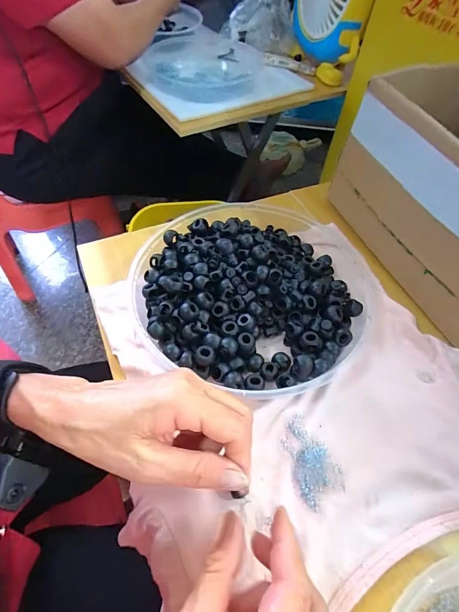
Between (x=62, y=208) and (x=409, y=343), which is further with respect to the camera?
(x=62, y=208)

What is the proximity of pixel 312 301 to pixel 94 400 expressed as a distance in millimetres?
215

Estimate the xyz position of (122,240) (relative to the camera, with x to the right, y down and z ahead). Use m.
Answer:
(-0.129, -0.079, 0.395)

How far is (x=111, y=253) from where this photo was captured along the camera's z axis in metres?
0.385

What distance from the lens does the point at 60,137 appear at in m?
0.639

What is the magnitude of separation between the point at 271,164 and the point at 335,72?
0.460m

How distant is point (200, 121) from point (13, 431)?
0.547 metres

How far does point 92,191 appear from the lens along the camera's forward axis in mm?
741

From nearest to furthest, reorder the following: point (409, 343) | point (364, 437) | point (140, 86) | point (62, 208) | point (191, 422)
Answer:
point (191, 422), point (364, 437), point (409, 343), point (140, 86), point (62, 208)

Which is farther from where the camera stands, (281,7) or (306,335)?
(281,7)

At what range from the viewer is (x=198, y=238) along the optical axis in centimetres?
35.2

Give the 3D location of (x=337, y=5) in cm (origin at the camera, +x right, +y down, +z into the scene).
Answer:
(21.7, -60.6, 65.8)

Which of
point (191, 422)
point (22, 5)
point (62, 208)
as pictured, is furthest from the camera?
point (62, 208)

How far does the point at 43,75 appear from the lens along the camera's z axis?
55.2cm

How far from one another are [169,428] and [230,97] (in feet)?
2.110

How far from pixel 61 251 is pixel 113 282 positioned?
2.843ft

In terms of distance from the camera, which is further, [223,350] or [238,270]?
[238,270]

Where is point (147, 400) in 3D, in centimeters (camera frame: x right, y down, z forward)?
(-4.8, 5.6, 19.3)

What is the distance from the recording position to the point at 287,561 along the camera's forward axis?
0.567ft

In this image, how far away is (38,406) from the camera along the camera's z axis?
0.680ft

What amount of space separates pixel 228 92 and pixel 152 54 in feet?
0.636

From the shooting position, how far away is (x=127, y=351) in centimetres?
30.8

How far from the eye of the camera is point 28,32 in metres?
0.520
